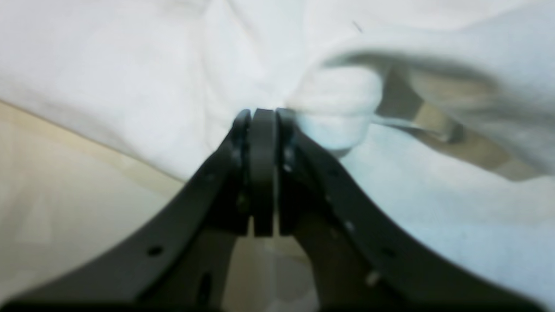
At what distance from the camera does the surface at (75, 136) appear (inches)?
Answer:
I'd say 5.9 in.
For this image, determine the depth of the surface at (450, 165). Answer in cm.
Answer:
About 13.1 cm from the camera.
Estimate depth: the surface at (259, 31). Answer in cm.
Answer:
Close to 13.5 cm.
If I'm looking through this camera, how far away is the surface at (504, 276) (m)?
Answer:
That's 0.123 m.
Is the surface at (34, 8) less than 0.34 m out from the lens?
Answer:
Yes.
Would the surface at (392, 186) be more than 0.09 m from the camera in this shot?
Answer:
Yes.
